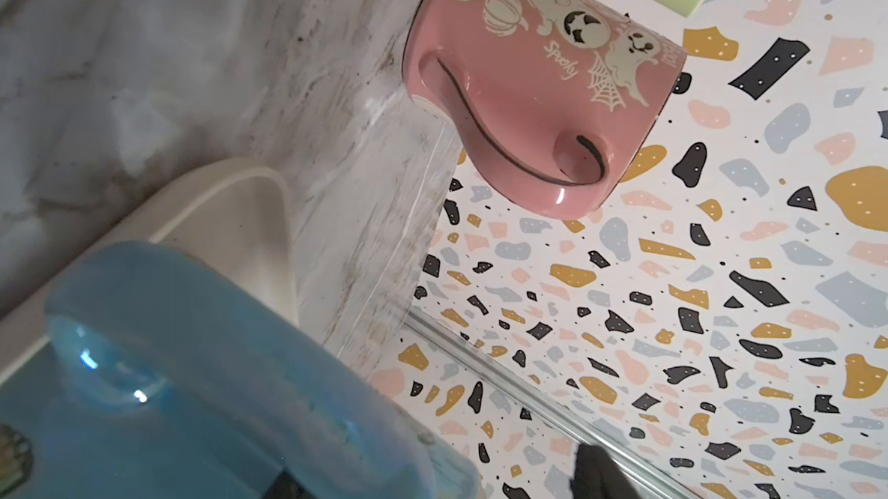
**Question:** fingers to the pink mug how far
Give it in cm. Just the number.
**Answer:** 17

